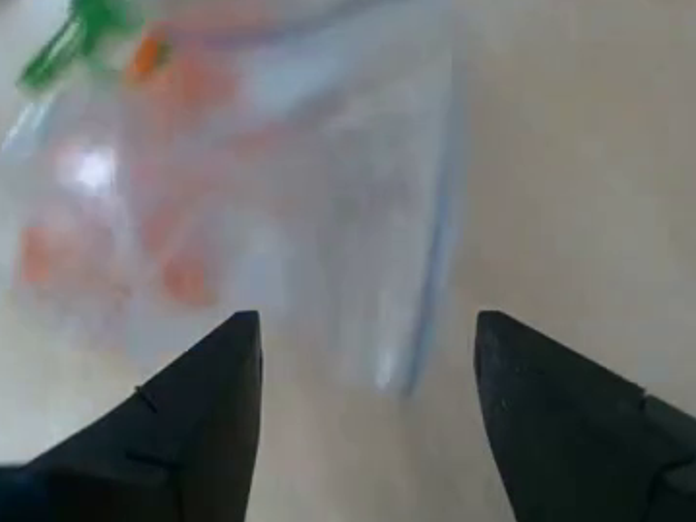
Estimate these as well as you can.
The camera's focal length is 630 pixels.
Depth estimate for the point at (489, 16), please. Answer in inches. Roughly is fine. It's 7 inches away.
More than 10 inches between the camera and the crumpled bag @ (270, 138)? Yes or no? no
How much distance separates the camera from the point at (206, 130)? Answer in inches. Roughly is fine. 9 inches, roughly.
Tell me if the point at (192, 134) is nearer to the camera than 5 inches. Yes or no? no
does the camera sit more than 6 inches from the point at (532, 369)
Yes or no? no
